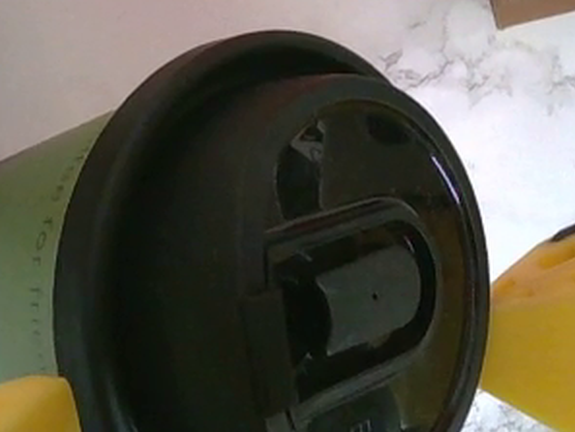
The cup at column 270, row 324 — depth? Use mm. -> 98 mm
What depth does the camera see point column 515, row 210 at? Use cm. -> 40.3 cm
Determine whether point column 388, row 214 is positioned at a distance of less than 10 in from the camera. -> yes
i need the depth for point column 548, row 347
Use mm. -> 140 mm
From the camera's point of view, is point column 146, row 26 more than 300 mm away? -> no
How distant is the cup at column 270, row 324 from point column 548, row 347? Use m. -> 0.066 m
